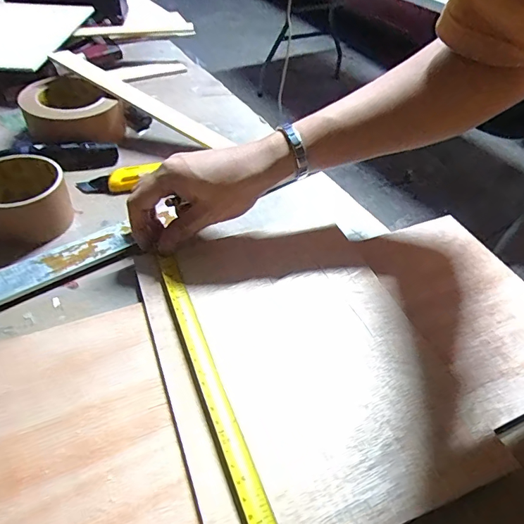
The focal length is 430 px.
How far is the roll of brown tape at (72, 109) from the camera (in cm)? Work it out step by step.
Edge pixels: (19, 108), (124, 108)
True span ~ 12.7 cm
Span in pixels = 124 - 19 = 105 px
Depth = focal length * true span / span in pixels = 430 * 12.7 / 105 = 52.0 cm
